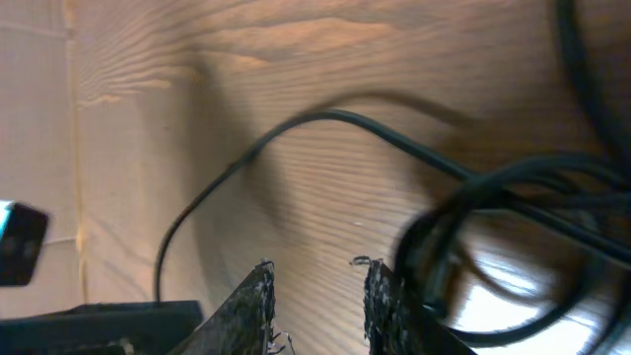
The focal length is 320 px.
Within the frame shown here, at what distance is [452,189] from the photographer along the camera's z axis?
0.116m

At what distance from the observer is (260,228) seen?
20.2cm

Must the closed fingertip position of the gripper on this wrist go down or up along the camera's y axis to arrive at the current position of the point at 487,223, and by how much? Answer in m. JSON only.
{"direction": "up", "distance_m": 0.019}

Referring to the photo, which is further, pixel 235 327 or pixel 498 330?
pixel 498 330

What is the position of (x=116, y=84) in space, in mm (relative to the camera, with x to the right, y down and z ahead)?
(-248, -116, 401)

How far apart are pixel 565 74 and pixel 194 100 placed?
23.6cm

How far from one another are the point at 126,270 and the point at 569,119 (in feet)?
1.591

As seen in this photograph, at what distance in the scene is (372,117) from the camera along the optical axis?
0.457 ft

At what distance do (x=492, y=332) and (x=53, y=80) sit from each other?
0.751m

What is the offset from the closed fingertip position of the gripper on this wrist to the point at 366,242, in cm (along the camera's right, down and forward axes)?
(2.5, -0.5, 5.1)

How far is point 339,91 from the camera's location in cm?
15.1

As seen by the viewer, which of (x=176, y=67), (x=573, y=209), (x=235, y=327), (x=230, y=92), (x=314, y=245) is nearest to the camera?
(x=235, y=327)

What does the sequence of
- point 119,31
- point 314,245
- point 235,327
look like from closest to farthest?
point 235,327 → point 314,245 → point 119,31

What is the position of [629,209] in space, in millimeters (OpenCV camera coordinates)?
(84, 9, 84)

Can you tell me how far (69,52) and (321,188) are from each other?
2.189 feet

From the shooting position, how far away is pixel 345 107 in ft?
0.489

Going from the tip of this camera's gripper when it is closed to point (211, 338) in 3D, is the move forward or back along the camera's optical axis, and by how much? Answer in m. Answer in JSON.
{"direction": "back", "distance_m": 0.033}

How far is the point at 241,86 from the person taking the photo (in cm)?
20.8

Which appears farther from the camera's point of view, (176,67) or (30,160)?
(30,160)

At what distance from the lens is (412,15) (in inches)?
4.85

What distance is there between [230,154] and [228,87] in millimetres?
46

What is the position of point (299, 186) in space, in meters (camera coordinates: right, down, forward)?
(-0.007, 0.006, 0.174)

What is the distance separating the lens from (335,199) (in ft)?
0.513

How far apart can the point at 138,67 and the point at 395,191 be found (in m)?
0.330

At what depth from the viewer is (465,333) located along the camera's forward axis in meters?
0.116

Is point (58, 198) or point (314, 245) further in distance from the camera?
point (58, 198)

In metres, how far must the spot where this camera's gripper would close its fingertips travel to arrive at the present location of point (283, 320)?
0.111
